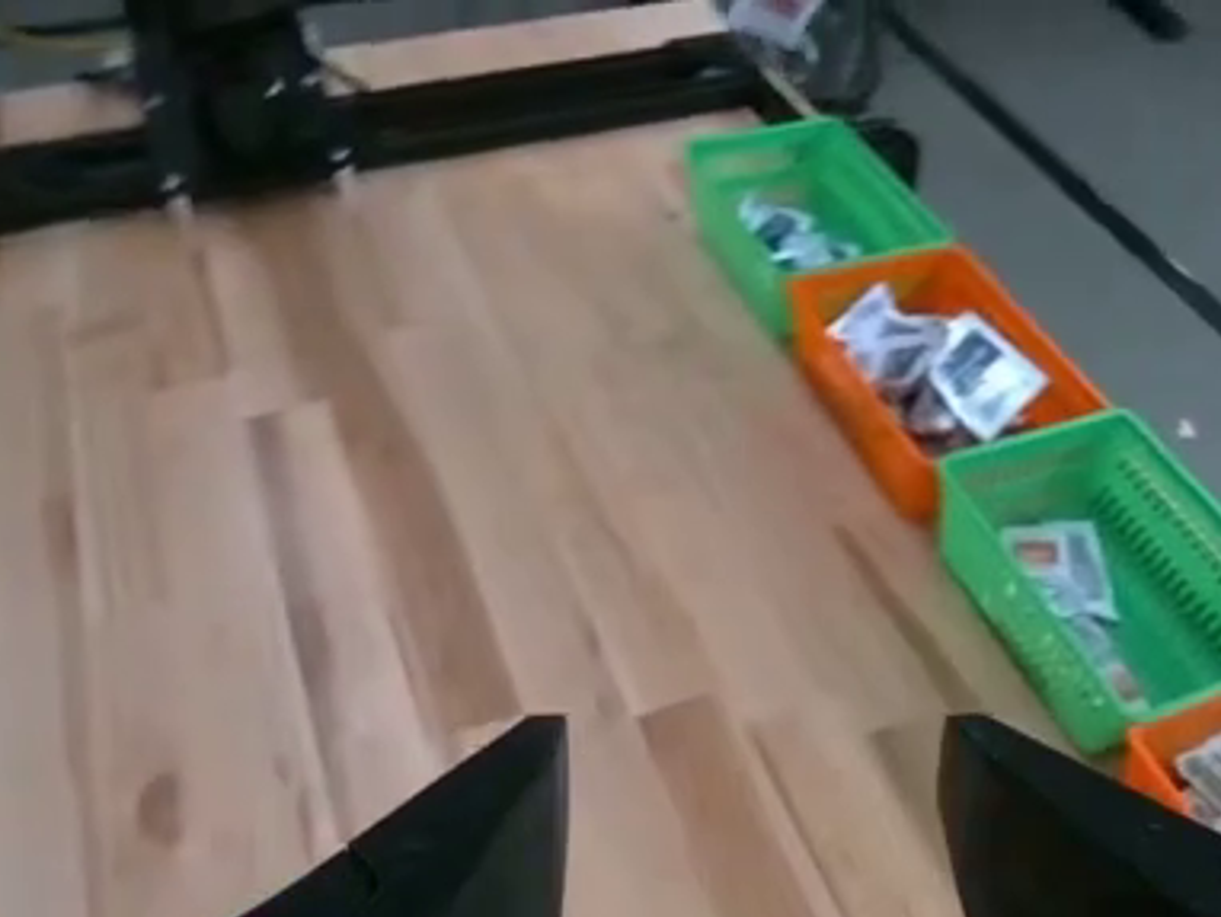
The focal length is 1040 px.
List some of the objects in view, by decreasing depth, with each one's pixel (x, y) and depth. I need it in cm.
- green plastic basket: [823, 167], 68.5 cm
- small plastic packet: [775, 225], 67.0 cm
- small plastic packet: [807, 250], 65.8 cm
- orange plastic basket: [941, 279], 59.6 cm
- small plastic packet: [861, 324], 57.7 cm
- small plastic packet: [928, 413], 52.9 cm
- small plastic packet: [982, 378], 52.8 cm
- small plastic packet: [1072, 554], 51.1 cm
- small plastic packet: [1094, 643], 47.6 cm

